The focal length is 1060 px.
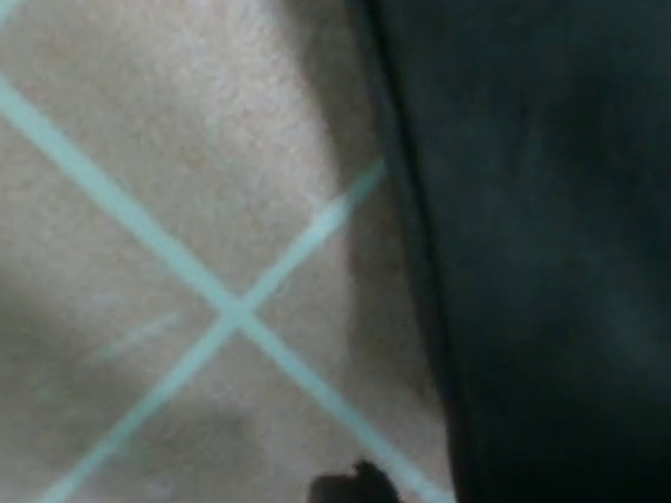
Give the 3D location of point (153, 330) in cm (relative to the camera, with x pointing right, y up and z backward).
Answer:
(-2.3, -1.0, -13.2)

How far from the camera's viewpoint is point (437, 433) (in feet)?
0.516

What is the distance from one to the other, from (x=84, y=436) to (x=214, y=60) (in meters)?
0.050

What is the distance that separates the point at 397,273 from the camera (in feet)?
0.474

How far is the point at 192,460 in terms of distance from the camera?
14.1cm

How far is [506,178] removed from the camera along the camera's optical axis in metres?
0.138

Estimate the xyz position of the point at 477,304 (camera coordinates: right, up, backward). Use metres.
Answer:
(0.018, -0.007, -0.141)

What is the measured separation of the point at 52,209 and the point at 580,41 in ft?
0.221

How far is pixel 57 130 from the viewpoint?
0.118 m

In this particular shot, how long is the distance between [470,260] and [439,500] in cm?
4.3

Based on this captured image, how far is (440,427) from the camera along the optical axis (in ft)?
0.516

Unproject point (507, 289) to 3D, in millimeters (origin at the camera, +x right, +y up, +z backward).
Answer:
(22, -5, -141)

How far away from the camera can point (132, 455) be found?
0.449 feet

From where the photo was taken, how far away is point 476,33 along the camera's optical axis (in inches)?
5.18

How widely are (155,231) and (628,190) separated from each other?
0.061 metres

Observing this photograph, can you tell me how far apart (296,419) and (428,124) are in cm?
4.4

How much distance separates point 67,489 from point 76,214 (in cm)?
3.8

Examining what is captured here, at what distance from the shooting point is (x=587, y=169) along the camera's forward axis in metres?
0.141
